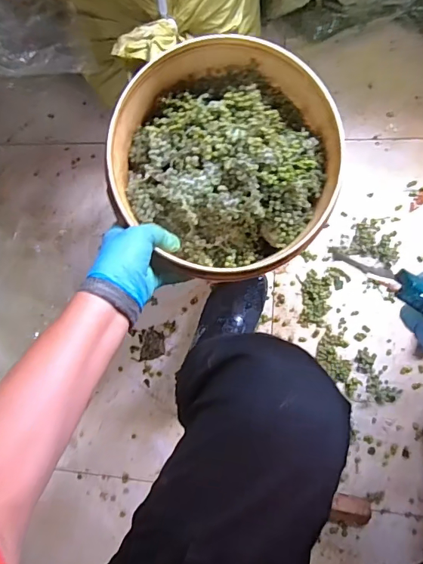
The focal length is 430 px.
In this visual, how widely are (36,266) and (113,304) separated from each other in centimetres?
43.2

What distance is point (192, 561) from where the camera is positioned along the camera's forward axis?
0.960 feet

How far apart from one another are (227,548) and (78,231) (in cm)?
62.8

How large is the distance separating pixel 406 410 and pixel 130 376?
46.0cm

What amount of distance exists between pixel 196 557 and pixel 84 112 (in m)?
0.729

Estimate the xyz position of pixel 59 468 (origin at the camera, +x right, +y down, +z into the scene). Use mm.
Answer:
(-279, 341, 781)

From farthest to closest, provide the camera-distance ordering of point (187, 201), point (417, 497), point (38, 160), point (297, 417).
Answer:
point (38, 160) > point (417, 497) > point (187, 201) > point (297, 417)

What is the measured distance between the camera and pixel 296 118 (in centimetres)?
52.5

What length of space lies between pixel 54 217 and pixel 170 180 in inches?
14.83

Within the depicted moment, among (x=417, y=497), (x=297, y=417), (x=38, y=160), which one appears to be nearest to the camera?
(x=297, y=417)

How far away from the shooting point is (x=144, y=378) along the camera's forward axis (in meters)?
0.757

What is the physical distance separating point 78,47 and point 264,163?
377mm

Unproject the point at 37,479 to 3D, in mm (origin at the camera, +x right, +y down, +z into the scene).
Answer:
(-132, 149, 323)

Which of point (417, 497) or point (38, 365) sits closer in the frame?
point (38, 365)

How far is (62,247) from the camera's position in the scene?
0.781 meters

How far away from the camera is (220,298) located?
710 mm

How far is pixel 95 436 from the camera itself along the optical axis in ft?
2.557

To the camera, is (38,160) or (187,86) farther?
(38,160)

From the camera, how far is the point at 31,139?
31.84 inches

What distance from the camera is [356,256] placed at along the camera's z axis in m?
0.715

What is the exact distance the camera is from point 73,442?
78.1 cm

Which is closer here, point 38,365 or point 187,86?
point 38,365

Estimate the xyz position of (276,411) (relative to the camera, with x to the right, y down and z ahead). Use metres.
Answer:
(0.042, 0.086, 0.285)
